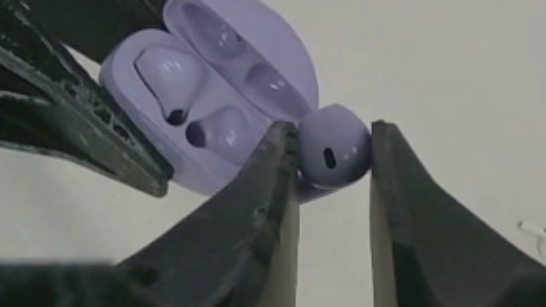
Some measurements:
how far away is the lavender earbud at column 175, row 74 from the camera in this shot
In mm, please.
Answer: 175 mm
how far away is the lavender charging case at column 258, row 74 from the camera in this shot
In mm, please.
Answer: 184 mm
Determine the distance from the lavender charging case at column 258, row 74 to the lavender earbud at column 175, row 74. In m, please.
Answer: 0.021 m
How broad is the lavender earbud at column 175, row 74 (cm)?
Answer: 1.3 cm
